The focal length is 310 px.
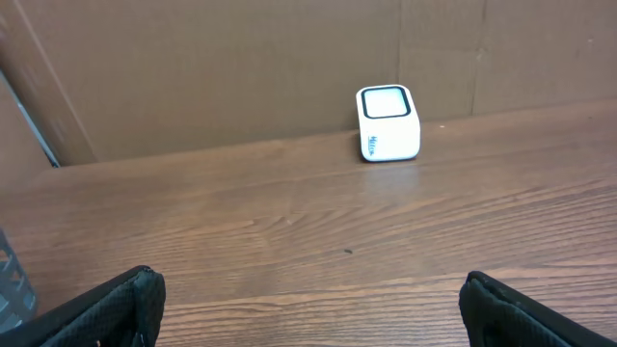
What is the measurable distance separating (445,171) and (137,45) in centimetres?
57.1

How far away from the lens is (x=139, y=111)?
2.076 ft

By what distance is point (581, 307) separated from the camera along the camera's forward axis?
0.824 feet

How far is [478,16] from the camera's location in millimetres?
528

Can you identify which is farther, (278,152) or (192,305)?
(278,152)

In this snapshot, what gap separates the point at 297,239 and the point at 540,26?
0.556m

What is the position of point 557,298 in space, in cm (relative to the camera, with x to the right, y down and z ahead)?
(20.8, 10.4, 26.0)

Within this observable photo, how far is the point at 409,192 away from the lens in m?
0.416

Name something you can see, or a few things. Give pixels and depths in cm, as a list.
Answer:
- brown cardboard wall [242, 67]: 58.0 cm

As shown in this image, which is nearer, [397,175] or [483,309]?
[483,309]

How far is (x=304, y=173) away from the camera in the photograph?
19.49 inches

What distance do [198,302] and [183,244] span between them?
0.100 m

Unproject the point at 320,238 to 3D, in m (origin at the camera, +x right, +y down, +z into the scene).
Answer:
(0.012, 0.074, 0.361)

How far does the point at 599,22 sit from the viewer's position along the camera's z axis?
0.532m

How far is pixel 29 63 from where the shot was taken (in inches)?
23.42

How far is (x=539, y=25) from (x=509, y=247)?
44.2cm

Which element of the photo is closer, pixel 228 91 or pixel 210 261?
pixel 210 261

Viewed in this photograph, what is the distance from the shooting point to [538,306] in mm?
70
